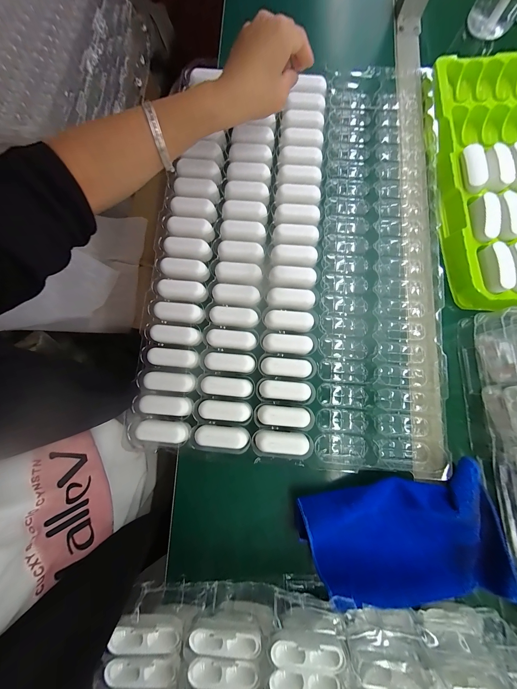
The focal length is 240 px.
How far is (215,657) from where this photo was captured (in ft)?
0.73

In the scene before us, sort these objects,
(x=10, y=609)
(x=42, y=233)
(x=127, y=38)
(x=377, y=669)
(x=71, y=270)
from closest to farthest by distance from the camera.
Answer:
(x=10, y=609) < (x=42, y=233) < (x=377, y=669) < (x=71, y=270) < (x=127, y=38)

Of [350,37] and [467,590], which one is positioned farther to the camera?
[350,37]

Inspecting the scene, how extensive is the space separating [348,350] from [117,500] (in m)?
0.36

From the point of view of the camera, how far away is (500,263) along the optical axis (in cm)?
30.6

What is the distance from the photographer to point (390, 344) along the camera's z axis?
32.2 cm

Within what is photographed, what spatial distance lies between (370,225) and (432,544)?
0.42 metres

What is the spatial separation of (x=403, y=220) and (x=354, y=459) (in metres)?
0.34

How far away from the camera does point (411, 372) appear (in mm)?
315

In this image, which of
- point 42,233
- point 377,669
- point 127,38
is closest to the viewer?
point 42,233

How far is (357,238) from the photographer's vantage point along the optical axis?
1.137ft

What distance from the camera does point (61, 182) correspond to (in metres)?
0.22

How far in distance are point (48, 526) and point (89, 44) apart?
955 millimetres

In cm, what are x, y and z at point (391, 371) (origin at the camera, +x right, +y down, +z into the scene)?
(17.8, 3.6, 31.5)

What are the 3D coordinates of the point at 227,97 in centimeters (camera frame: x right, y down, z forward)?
(-3.3, -26.7, 25.6)

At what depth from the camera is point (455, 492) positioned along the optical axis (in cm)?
25.7

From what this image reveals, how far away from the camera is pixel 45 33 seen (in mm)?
562

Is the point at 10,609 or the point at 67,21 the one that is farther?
the point at 67,21

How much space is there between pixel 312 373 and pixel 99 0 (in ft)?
3.40

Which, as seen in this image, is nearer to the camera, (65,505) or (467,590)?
(65,505)

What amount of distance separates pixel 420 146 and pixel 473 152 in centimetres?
7.2

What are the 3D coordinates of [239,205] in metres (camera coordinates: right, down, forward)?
(-0.027, -0.196, 0.331)

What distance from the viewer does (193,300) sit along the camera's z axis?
322 mm
